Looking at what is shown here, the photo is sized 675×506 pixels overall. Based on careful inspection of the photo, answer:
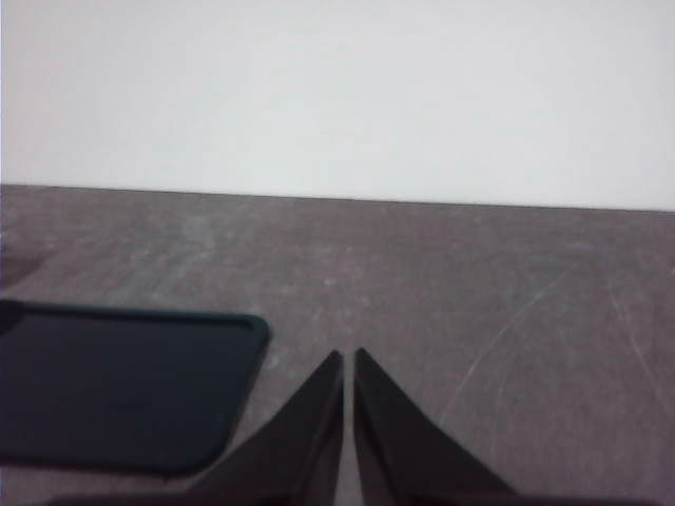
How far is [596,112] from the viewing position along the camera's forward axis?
0.66 m

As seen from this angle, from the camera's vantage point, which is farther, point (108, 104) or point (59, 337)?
point (108, 104)

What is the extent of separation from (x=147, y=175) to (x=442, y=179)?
45.8 centimetres

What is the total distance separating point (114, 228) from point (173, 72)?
24.4 centimetres

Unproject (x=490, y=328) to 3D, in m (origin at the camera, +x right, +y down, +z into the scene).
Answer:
(0.127, 0.067, 0.417)

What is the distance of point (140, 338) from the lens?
387mm

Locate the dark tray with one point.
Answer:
(117,395)

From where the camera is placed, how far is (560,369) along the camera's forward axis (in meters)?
0.37

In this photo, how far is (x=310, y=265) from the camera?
523 mm

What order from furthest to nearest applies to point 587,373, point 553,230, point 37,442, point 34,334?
1. point 553,230
2. point 34,334
3. point 587,373
4. point 37,442

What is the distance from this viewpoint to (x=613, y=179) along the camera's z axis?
0.70m

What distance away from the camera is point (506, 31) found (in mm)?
630

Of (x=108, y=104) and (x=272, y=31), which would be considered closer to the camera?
(x=272, y=31)

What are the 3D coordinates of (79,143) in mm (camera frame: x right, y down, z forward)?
(-409, -166, 735)

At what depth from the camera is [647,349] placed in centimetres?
39.3

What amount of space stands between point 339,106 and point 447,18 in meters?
0.18

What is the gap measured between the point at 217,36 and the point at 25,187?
39.8cm

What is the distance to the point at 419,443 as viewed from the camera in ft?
0.26
